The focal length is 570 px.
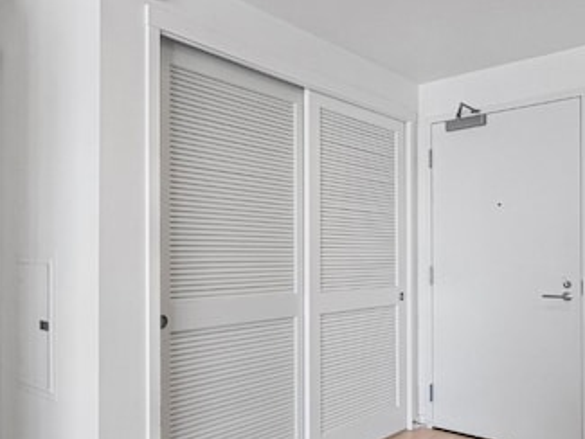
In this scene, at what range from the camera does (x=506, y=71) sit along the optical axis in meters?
3.73

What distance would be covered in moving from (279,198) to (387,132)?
1.18m

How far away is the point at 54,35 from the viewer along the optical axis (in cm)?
230

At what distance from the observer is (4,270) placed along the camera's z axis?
8.23 feet

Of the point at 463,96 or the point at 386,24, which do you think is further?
the point at 463,96

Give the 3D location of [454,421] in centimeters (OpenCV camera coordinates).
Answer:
(106, 133, 375)

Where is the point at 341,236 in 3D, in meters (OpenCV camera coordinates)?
(0.27, 0.11, 3.34)

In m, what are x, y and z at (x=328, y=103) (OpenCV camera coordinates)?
(0.19, -0.63, 3.27)

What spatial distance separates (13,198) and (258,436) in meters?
1.58

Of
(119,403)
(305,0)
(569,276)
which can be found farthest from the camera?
(569,276)

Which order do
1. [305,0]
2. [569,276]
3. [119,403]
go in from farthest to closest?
[569,276]
[305,0]
[119,403]

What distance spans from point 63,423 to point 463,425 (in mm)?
2615

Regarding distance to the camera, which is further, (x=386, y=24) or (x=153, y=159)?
(x=386, y=24)

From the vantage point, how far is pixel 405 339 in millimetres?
3858

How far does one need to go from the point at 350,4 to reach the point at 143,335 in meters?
1.79

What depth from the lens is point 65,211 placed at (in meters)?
2.17

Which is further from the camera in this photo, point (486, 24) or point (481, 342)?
point (481, 342)

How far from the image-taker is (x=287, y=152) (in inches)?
118

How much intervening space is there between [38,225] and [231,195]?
857 mm

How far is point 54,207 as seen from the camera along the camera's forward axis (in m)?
2.22

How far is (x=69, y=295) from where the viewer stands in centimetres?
212

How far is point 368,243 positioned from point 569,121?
130cm

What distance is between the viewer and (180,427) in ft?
7.71
